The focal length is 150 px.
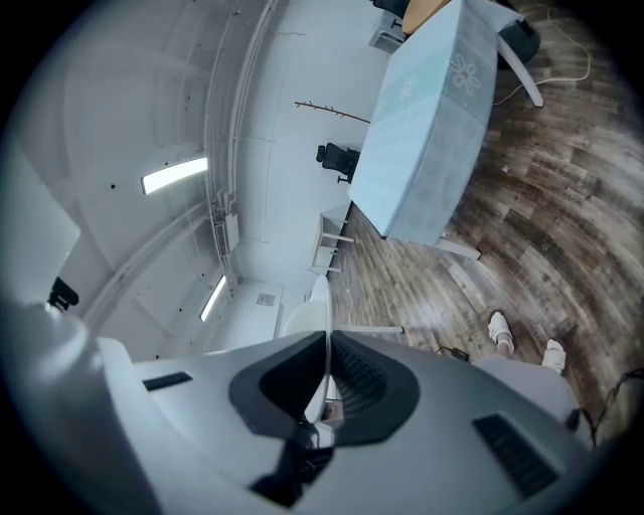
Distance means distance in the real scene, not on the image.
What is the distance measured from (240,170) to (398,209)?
3.366 m

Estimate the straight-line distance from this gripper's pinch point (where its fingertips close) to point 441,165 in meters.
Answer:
0.577

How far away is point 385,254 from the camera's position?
185.3cm

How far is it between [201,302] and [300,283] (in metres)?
2.876

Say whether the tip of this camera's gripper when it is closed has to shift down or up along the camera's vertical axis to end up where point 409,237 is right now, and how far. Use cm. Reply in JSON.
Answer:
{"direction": "up", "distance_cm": 12.8}

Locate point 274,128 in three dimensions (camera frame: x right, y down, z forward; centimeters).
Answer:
(-93.1, -232.3, 216.1)

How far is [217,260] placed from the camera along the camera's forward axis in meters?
3.575

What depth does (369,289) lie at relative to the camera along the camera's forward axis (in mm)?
2105

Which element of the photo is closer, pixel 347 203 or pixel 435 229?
pixel 435 229

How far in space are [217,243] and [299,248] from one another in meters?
2.038

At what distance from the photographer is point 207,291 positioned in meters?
3.189

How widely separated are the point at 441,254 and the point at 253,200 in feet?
11.473

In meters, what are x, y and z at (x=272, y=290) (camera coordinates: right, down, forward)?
(-1.716, 1.045, 4.622)

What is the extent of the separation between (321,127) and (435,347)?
3.372m

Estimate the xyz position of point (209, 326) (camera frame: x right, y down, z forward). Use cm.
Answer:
(-309.8, 184.0, 326.0)

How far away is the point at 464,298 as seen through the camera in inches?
31.52

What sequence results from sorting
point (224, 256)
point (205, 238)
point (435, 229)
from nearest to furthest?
point (435, 229)
point (205, 238)
point (224, 256)

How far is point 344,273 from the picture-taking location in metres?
3.182

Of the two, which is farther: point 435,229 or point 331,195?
point 331,195

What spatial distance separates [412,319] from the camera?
1245 millimetres

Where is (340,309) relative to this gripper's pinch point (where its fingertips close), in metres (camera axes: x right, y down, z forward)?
(0.304, 1.010, 2.898)

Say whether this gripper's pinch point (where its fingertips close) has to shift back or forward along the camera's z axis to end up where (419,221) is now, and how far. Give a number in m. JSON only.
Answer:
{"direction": "forward", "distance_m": 0.390}

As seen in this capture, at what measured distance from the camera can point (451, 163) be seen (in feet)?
1.206

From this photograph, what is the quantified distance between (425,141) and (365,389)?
554mm

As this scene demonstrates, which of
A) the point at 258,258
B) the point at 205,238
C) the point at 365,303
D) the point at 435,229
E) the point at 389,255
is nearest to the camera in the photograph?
the point at 435,229

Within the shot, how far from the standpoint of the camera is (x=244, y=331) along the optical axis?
11.930 feet

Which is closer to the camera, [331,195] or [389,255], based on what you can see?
[389,255]
